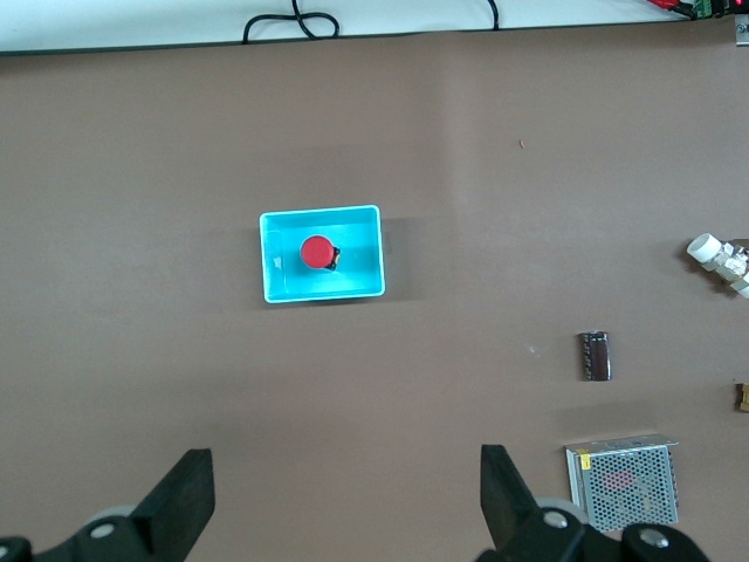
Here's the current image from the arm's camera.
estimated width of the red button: 39 mm
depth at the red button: 542 mm
